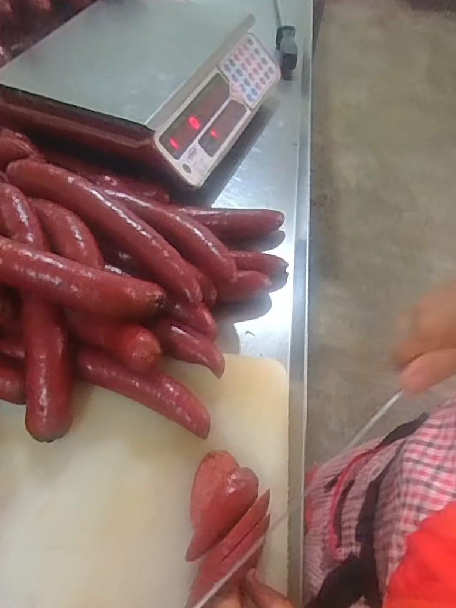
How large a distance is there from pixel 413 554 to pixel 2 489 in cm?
31.7

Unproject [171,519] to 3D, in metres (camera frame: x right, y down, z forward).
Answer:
(-0.048, 0.181, 0.336)

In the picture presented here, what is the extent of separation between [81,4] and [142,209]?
51.5 centimetres

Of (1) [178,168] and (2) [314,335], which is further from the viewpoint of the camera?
(2) [314,335]

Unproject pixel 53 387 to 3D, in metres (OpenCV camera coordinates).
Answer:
(-0.151, 0.072, 0.348)

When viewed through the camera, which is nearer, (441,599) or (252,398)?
(441,599)

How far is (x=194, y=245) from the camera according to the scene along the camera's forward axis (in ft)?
1.53

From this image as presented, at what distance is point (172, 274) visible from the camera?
1.345 feet

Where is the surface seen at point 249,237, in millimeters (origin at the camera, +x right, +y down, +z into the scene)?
(26, -86, 568)

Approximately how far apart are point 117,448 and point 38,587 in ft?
0.39

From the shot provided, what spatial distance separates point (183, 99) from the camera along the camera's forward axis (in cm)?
59.4

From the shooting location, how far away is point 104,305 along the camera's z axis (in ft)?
1.19

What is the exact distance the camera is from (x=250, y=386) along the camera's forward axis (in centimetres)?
41.3

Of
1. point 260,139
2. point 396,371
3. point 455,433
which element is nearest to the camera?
point 455,433

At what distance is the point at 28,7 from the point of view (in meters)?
0.70

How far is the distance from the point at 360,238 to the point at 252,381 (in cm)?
155.5

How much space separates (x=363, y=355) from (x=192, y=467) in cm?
121.0

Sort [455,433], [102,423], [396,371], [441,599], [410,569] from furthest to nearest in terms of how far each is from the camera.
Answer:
[396,371] > [102,423] > [455,433] > [410,569] > [441,599]

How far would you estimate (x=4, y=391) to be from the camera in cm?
36.3

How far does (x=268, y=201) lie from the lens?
658mm

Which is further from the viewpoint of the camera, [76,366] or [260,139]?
[260,139]

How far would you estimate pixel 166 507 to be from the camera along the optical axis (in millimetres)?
340

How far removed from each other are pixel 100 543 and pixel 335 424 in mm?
1104
